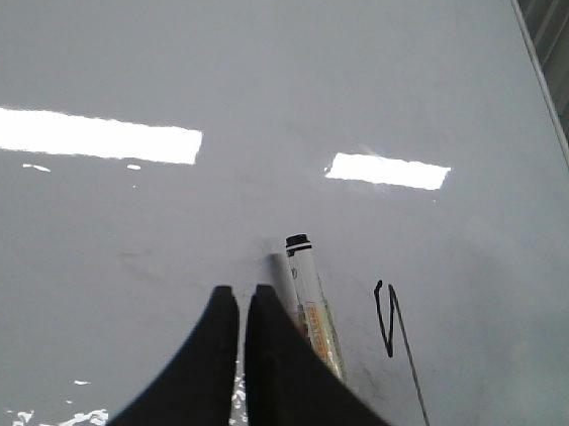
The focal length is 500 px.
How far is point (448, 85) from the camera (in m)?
0.512
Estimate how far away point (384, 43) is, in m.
0.475
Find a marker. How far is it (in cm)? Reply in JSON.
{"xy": [316, 323], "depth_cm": 30.7}
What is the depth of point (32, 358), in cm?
24.6
